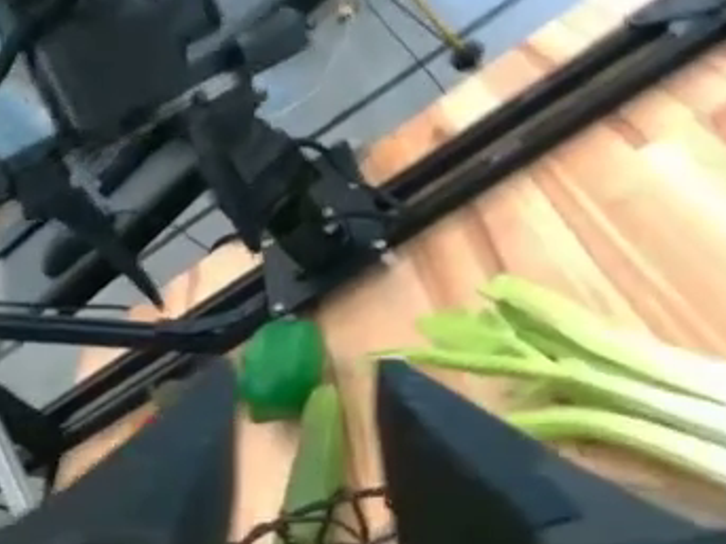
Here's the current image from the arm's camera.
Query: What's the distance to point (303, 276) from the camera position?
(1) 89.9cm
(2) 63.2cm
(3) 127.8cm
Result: 2
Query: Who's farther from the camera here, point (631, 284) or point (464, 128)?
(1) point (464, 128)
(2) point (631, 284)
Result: 1
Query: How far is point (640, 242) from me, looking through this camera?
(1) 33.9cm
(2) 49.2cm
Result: 2
